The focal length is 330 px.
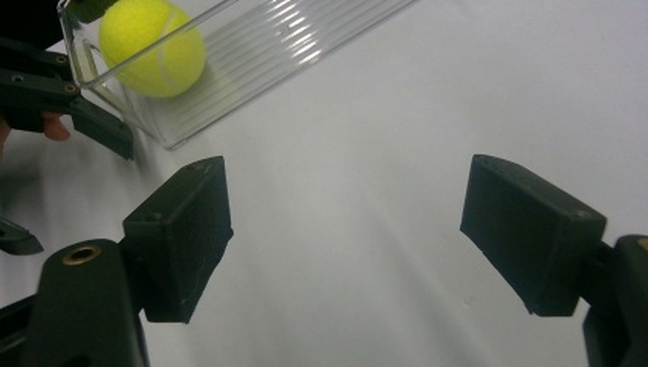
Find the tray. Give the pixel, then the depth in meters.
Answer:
(268, 52), 0.263 meters

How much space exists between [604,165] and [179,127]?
269mm

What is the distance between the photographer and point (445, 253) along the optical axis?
0.17 m

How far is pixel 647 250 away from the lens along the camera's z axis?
0.06 m

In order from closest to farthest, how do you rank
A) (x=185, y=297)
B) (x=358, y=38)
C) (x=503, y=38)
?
(x=185, y=297) → (x=503, y=38) → (x=358, y=38)

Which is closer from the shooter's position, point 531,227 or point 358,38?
point 531,227

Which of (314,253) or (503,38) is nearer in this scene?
(314,253)

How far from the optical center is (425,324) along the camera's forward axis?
158 millimetres

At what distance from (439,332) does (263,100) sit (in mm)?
187

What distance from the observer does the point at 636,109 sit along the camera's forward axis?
0.593 ft

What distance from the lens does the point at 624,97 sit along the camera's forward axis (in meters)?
0.18

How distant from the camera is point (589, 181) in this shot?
0.17 metres

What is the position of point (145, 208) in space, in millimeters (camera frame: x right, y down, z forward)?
(-38, 6, 71)

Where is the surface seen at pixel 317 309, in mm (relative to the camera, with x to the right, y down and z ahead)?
(-3, 66, 172)

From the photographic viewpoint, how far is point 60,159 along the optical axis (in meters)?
0.27

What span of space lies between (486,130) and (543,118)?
32 millimetres

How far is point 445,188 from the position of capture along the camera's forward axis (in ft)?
0.61

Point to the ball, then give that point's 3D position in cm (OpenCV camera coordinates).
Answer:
[161, 71], at (-11.1, -7.6, 22.6)

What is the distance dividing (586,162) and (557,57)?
0.246 feet
